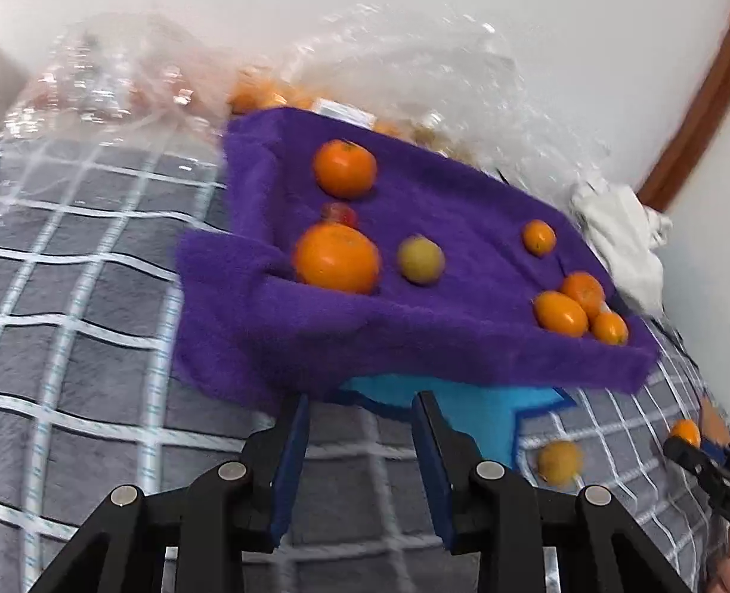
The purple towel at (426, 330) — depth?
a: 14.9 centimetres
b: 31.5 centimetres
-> a
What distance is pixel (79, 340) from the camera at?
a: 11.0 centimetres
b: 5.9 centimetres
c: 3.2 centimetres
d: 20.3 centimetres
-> a
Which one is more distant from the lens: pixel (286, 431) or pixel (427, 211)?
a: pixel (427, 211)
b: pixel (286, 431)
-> a
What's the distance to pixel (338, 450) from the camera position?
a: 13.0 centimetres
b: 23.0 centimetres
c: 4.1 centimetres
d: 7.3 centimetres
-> a
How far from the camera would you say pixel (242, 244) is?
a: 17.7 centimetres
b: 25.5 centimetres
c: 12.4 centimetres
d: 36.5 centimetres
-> c
